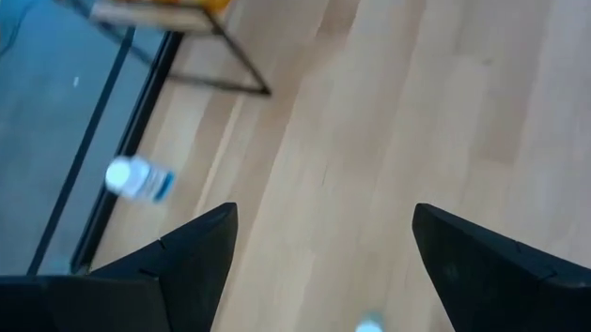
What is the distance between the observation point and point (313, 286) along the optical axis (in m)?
0.371

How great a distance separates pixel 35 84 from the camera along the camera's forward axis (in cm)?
198.1

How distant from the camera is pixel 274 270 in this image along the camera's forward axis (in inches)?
15.32

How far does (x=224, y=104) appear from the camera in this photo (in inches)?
18.60

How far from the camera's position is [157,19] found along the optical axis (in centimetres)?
33.3

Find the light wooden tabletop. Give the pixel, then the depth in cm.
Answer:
(388,138), 38.8 cm

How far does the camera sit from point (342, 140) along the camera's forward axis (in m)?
0.405

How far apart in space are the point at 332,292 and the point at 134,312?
34.2cm

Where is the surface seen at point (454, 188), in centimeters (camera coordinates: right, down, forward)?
(18.6, 2.6, 35.3)

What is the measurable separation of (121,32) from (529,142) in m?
0.536

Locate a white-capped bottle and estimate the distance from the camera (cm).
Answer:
(135, 178), 40.1 cm

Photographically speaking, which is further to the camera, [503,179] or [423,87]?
[423,87]

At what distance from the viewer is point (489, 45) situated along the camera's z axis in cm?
38.0

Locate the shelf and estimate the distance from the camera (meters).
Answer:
[172,14], 0.319 meters

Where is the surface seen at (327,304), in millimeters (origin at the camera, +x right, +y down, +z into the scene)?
(38, 166, 361)

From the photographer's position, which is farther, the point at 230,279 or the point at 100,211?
the point at 100,211

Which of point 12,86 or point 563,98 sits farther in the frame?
point 12,86

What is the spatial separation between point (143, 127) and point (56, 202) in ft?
5.332

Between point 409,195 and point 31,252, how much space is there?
209.2 centimetres

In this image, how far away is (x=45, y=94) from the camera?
192.9 centimetres
